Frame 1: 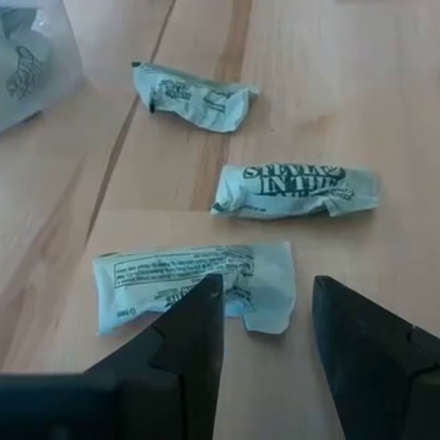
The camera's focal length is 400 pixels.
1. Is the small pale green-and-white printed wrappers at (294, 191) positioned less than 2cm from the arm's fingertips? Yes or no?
no
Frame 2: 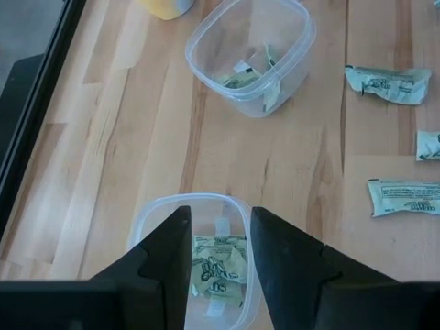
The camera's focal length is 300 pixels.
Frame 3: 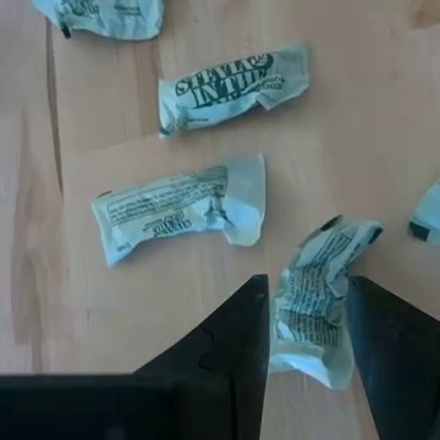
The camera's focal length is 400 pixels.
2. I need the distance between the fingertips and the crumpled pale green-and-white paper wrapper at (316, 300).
0.5cm
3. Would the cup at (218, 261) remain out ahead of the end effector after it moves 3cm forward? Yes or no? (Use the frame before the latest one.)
yes
